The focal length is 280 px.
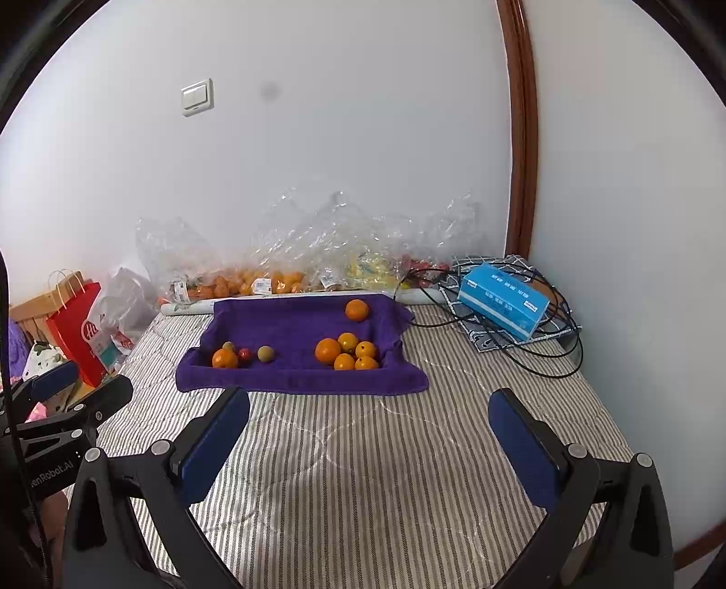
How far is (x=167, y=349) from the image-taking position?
481mm

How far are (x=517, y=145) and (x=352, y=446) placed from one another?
2.410ft

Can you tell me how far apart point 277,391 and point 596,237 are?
24.53 inches

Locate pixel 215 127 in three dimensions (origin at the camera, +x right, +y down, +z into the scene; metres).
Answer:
(-0.357, -0.407, 0.524)

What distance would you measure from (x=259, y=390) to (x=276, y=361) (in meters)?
0.07

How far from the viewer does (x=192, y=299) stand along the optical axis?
1.879 ft

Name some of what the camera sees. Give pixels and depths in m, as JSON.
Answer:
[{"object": "purple towel", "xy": [295, 326], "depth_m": 0.520}, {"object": "blue tissue box", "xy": [503, 301], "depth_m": 0.432}]

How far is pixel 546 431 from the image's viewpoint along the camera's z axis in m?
0.07

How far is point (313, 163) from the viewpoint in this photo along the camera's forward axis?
59.5 centimetres

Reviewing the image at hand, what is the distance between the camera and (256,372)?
1.229 feet

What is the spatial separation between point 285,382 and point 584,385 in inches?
18.71

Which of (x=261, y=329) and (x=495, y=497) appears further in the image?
(x=261, y=329)

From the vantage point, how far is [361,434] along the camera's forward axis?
1.056 ft

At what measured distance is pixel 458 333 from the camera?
48.2 centimetres

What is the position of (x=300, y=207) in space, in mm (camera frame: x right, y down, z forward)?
(-146, -204, 627)

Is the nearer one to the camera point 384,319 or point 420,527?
point 420,527

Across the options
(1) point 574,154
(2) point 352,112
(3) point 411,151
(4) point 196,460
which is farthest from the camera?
(3) point 411,151

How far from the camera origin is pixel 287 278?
62.8 centimetres
